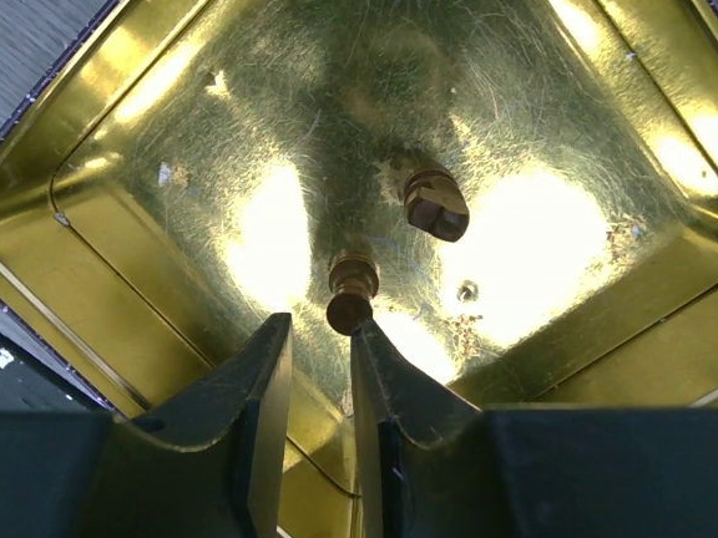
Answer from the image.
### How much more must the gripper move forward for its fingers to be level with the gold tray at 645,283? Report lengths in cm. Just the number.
2.3

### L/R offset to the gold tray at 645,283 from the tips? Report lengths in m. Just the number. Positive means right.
0.105

